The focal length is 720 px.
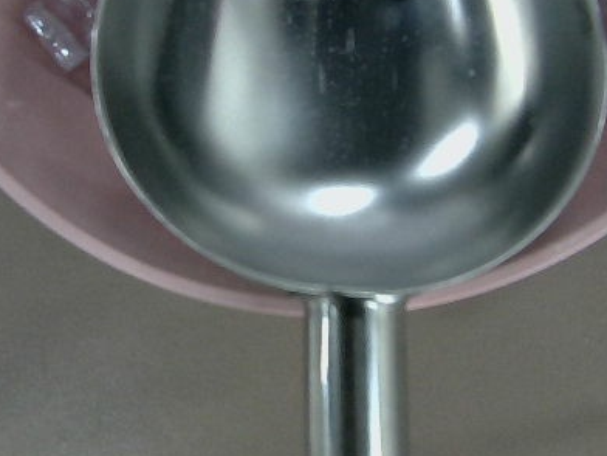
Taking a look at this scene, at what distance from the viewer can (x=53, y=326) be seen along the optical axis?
261mm

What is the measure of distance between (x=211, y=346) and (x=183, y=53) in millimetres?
134

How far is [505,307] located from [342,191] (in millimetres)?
122

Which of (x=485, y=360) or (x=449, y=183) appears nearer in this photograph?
(x=449, y=183)

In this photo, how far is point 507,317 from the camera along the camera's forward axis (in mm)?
241

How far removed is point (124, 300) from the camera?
25.6 cm

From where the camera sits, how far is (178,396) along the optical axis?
0.26 metres

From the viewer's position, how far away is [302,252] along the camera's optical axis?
0.13m

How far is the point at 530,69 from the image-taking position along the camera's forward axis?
0.475ft

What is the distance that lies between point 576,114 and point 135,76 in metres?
0.09

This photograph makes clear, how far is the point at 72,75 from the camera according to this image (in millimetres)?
191

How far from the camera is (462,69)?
0.478 feet

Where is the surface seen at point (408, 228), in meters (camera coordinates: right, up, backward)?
(0.020, 0.000, -0.135)

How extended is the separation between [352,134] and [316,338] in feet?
0.14

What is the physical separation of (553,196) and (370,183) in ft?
0.11

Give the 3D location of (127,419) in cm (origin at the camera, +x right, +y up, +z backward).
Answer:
(-6.4, -6.9, -26.3)

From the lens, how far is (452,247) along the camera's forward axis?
133 millimetres

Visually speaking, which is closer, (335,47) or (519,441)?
(335,47)

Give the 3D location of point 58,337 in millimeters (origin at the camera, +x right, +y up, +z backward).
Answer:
(-89, -40, -262)

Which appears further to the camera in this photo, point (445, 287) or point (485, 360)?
point (485, 360)

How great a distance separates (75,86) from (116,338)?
4.09 inches
